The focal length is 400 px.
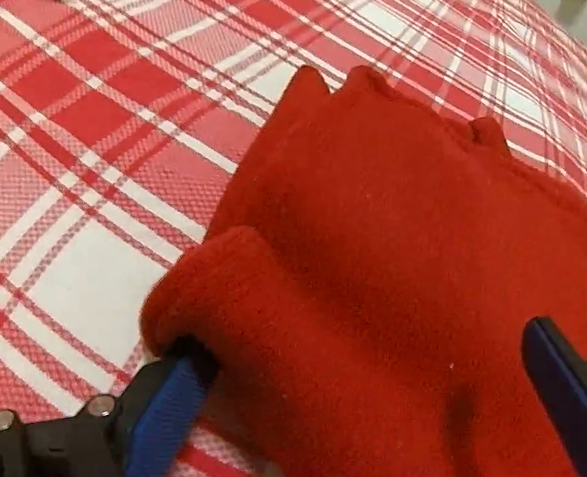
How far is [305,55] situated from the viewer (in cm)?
25.6

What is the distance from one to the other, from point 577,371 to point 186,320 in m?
0.099

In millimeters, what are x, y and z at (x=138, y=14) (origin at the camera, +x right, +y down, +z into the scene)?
(-109, -141, 219)

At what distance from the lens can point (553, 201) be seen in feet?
0.749

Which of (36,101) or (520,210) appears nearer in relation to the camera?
(36,101)

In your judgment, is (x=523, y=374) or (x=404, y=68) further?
(x=404, y=68)

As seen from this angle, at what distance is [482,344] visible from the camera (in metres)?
0.132

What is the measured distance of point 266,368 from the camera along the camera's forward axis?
0.108 meters

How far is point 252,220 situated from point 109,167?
7.3 centimetres

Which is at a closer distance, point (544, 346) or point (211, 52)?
point (544, 346)

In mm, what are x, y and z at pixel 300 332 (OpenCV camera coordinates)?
(2, 28, 117)

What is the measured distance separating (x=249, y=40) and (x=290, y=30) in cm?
4.0

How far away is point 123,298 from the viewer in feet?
0.443

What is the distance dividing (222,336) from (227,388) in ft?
0.079

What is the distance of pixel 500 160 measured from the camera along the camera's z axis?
0.758 feet

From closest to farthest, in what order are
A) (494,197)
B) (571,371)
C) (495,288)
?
(571,371)
(495,288)
(494,197)

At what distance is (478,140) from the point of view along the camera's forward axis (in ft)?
0.791

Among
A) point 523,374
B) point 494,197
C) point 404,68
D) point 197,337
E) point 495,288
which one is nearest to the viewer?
point 197,337

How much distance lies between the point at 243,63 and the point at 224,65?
1.3 centimetres

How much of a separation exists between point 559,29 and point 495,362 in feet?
3.627

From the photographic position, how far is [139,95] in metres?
0.188

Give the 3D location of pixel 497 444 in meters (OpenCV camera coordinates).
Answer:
(0.070, 0.077, 0.118)

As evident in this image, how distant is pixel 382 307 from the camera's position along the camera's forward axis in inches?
5.17
